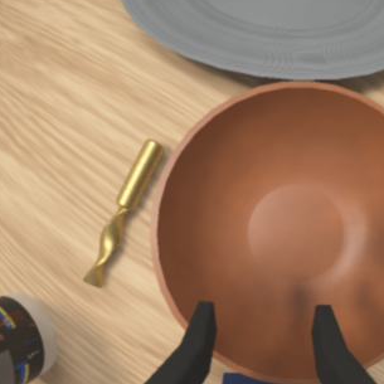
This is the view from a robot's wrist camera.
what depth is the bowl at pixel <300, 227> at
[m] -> The depth is 0.15 m.
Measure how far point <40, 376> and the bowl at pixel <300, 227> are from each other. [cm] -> I'd say 20 cm.
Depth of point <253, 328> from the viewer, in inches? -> Maybe 5 in.
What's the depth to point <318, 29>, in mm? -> The camera is 165 mm from point <318, 29>.
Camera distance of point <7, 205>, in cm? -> 19 cm or so.
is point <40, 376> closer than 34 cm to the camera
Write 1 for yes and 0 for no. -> 1
